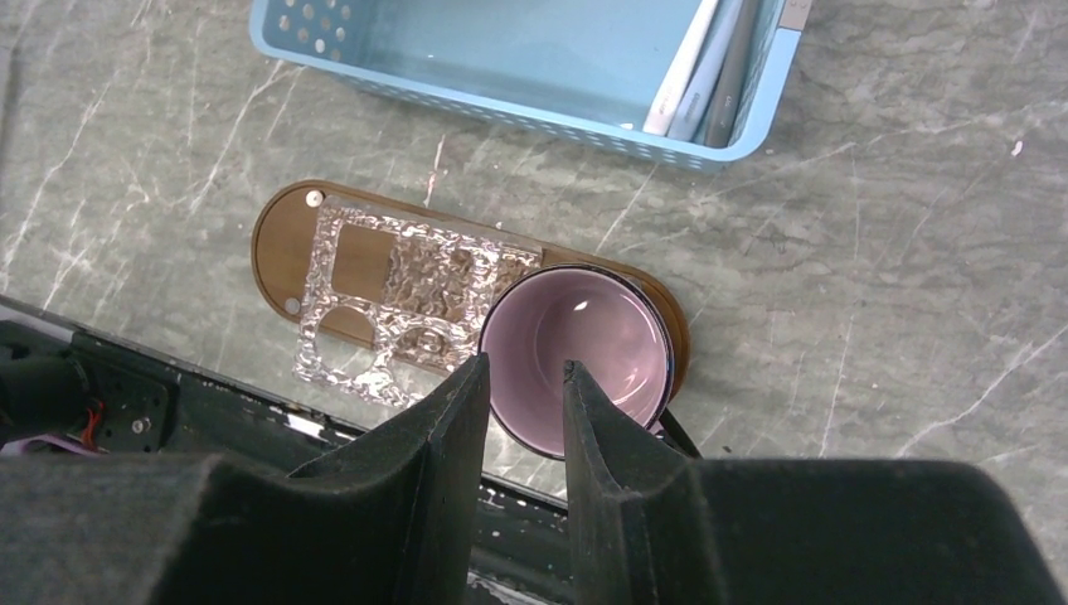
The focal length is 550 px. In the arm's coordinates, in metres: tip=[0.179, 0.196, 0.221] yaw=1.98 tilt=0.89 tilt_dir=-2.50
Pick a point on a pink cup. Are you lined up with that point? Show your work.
Pink cup: pixel (572, 314)
Where the gripper would land, going straight down: (616, 329)
Gap right in the image ≈ -0.025 m
Gap up in the image ≈ 0.009 m
Image right, in the arm's axes = (cos(yaw), sin(yaw)) = (cos(1.98), sin(1.98)) = (-0.398, 0.917)
Image up, in the arm's axes = (-sin(yaw), cos(yaw)) = (-0.917, -0.398)
Move = gap right × image right + gap up × image up = -0.025 × (-0.398, 0.917) + 0.009 × (-0.917, -0.398) = (0.002, -0.027) m
Goal = tip + move = (0.179, 0.196) + (0.002, -0.027) = (0.181, 0.169) m
Length of the move = √(0.002² + (-0.027)²) = 0.027 m
Lined up (within 0.02 m)? 0.027 ≥ 0.02, so no
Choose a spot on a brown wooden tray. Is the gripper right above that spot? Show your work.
Brown wooden tray: pixel (284, 233)
Where the gripper would land, going straight down: (616, 329)
Gap right in the image ≈ -0.232 m
Gap up in the image ≈ 0.061 m
Image right, in the arm's axes = (cos(yaw), sin(yaw)) = (cos(1.98), sin(1.98)) = (-0.398, 0.917)
Image up, in the arm's axes = (-sin(yaw), cos(yaw)) = (-0.917, -0.398)
Move = gap right × image right + gap up × image up = -0.232 × (-0.398, 0.917) + 0.061 × (-0.917, -0.398) = (0.036, -0.237) m
Goal = tip + move = (0.179, 0.196) + (0.036, -0.237) = (0.215, -0.041) m
Length of the move = √(0.036² + (-0.237)²) = 0.240 m
Lined up (within 0.02 m)? 0.240 ≥ 0.02, so no
